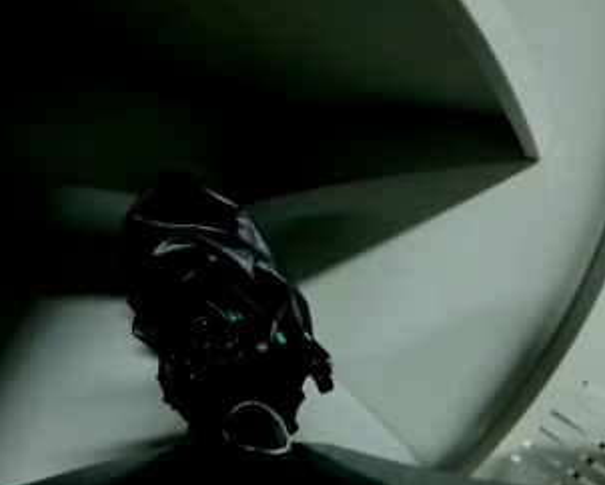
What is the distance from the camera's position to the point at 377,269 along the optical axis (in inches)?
8.89

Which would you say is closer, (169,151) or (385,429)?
(385,429)

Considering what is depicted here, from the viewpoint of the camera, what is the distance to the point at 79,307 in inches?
7.90

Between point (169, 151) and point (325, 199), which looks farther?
point (169, 151)

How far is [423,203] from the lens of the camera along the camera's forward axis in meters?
0.208

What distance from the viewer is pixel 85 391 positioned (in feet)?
0.431

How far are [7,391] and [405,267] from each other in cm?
26.0

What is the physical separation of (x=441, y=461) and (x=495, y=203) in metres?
0.156

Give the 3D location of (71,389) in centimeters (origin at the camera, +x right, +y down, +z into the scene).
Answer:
(-13.1, 8.4, 12.7)

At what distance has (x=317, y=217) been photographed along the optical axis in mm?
283

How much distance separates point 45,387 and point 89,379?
28 mm

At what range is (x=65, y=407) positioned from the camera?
0.114 metres

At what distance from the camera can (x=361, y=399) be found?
21.4cm

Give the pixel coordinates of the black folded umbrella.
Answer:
(213, 303)

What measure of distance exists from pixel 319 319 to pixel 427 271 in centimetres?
10.2

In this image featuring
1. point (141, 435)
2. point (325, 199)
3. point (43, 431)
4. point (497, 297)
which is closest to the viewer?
point (43, 431)

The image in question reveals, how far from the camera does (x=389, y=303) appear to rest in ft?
0.699

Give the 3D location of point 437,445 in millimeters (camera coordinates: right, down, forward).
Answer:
(90, 121, 163)
